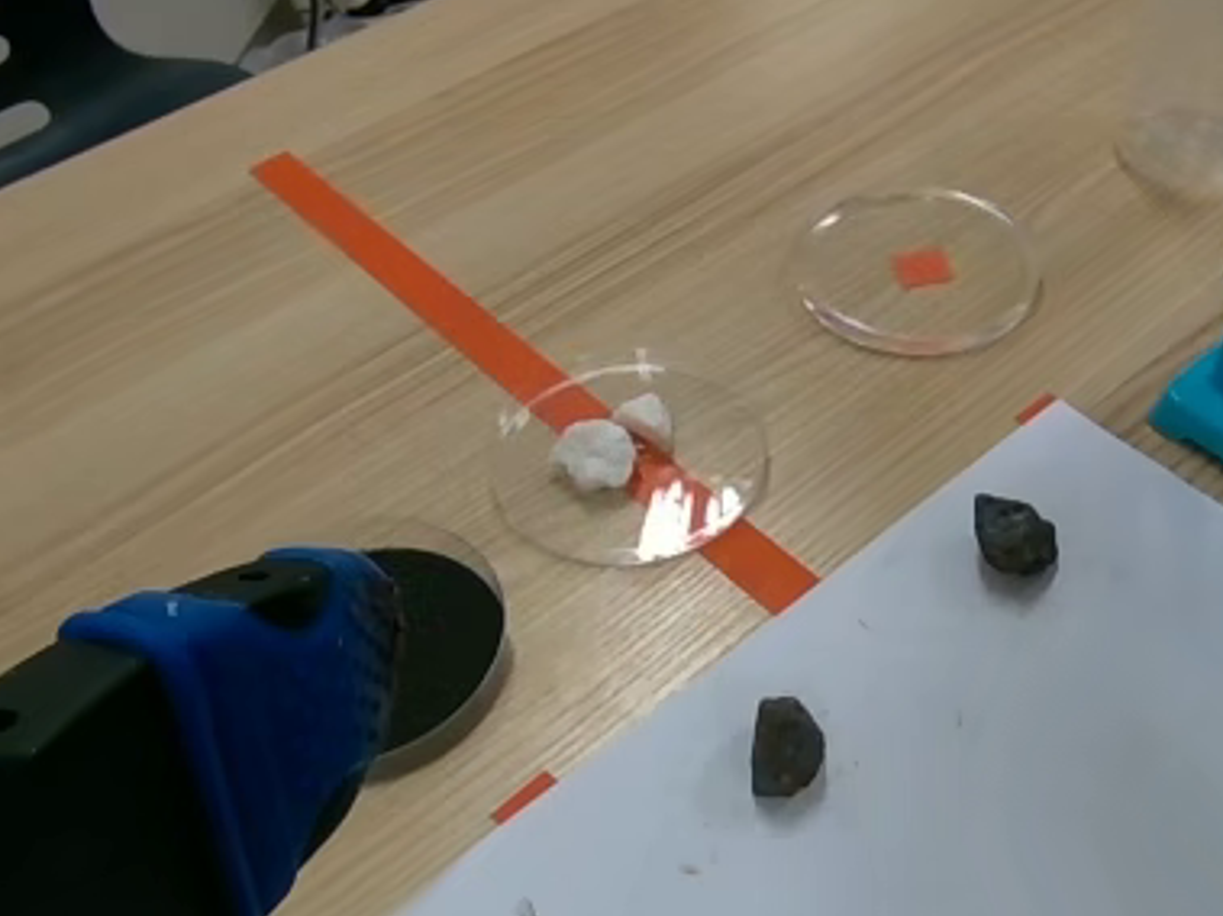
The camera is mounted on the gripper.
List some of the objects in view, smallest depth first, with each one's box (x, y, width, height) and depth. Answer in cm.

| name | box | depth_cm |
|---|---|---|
| dark gray rock | [752, 697, 74, 100] | 34.1 |
| dark gray rock | [975, 493, 83, 84] | 37.9 |
| white rock | [549, 419, 87, 74] | 40.6 |
| clear glass dish | [490, 358, 278, 210] | 41.0 |
| white rock | [613, 393, 61, 59] | 41.8 |
| clear glass dish | [787, 187, 255, 171] | 47.8 |

